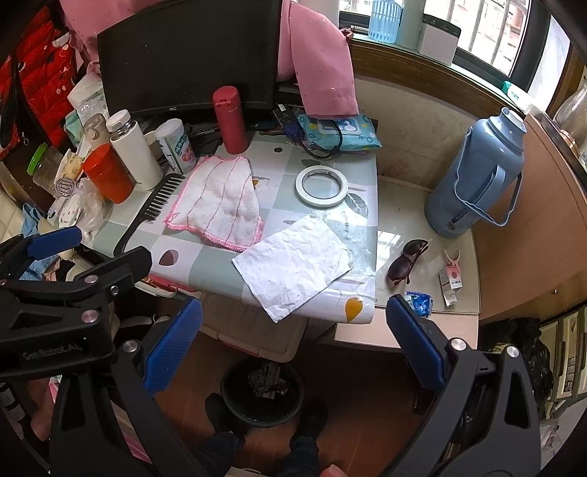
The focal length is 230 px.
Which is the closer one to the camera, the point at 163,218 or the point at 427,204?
the point at 163,218

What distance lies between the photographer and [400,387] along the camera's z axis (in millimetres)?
802

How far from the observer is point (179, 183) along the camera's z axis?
1.465 ft

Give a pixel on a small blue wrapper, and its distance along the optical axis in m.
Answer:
(420, 302), 0.426 m

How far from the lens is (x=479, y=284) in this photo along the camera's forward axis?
453mm

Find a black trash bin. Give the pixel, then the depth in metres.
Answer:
(262, 391), 0.777 metres

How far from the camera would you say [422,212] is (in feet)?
1.856

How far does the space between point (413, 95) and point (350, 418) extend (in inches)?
47.34

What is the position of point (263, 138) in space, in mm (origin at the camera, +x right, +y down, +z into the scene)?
(-74, -235, 513)

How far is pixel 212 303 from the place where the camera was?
1.673ft

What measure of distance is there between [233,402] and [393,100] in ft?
3.256

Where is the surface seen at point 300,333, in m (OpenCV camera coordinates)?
(0.014, 0.225, 0.487)

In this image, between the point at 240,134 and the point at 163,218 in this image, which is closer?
the point at 163,218

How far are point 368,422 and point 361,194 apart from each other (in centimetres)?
99.9

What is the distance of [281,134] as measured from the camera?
0.517 metres

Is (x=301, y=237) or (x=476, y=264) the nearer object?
(x=301, y=237)

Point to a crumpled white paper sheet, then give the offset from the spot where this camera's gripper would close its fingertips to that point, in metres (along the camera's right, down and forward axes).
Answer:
[294,264], offset (-0.001, 0.009, 0.219)

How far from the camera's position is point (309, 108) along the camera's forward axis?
1.313 feet

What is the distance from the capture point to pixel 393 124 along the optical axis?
0.504 m

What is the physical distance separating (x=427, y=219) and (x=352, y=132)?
321mm
